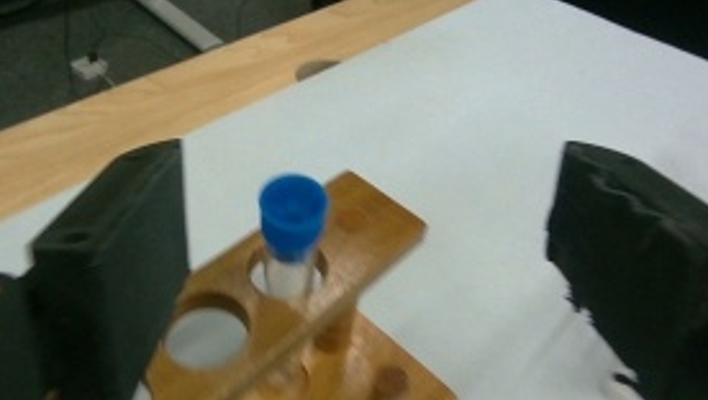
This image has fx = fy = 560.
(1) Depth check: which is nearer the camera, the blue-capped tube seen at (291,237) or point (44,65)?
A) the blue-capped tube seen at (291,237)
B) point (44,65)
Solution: A
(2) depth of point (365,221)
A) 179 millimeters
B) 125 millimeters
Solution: A
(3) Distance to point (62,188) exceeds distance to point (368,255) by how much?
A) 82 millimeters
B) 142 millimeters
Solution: B
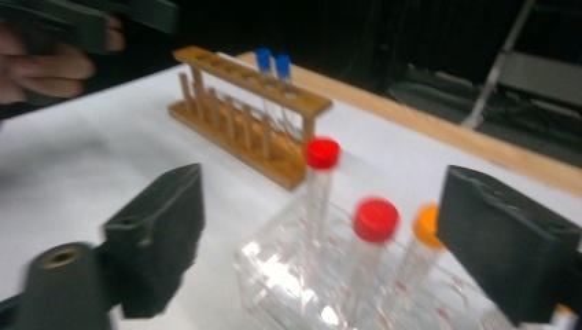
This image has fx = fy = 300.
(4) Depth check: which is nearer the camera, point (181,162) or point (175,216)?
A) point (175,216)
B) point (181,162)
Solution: A
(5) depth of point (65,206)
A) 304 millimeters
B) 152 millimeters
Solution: A
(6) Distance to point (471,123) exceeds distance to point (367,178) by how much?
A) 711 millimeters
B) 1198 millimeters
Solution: B
